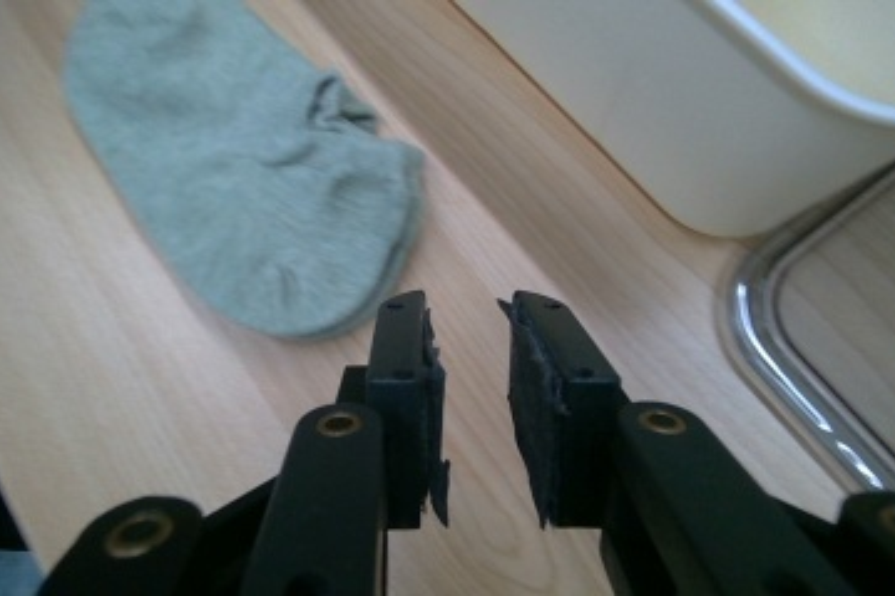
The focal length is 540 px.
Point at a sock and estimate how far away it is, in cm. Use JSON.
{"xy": [247, 187], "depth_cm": 17.9}
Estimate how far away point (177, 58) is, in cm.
18.9
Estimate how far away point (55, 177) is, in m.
0.19
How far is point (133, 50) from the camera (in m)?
0.19
